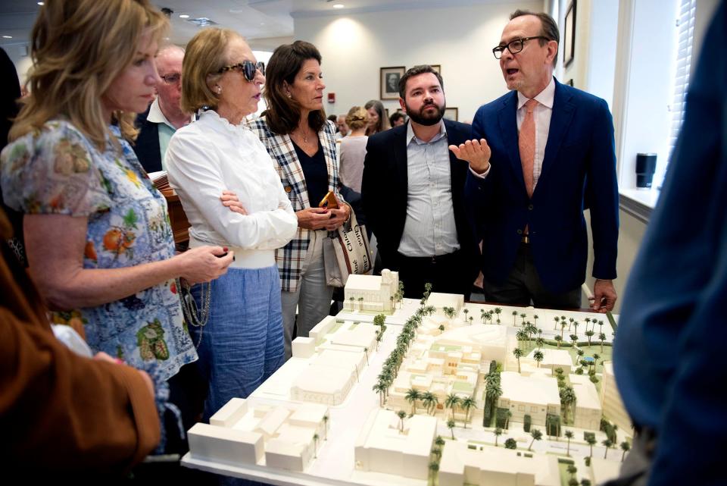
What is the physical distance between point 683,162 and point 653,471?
14.4 inches

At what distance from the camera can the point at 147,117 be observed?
300cm

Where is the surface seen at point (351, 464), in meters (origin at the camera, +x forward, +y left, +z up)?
(1.44, 0.03, -0.62)

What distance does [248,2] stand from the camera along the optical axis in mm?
9164

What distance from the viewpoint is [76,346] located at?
101 centimetres

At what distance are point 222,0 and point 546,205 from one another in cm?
828

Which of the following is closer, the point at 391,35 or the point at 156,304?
the point at 156,304

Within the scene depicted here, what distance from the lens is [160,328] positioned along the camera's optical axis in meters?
1.58

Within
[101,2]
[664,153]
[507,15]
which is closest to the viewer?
[101,2]

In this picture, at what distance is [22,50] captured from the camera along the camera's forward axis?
445 inches

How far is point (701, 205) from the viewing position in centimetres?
62

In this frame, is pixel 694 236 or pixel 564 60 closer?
pixel 694 236

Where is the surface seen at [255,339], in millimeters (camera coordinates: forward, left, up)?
(2094, 443, -395)

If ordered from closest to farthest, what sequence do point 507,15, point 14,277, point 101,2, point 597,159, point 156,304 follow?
1. point 14,277
2. point 101,2
3. point 156,304
4. point 597,159
5. point 507,15

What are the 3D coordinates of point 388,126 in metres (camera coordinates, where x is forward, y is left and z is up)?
(6.76, -0.34, 1.54)

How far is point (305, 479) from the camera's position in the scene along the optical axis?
139 cm

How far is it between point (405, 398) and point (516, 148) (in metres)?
1.45

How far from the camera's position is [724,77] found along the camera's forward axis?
1.88 ft

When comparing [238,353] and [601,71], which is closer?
[238,353]

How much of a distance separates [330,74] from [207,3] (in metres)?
2.48

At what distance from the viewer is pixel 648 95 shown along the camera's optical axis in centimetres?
371

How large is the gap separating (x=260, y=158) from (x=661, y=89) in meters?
3.07

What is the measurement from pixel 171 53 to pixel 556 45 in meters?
2.17
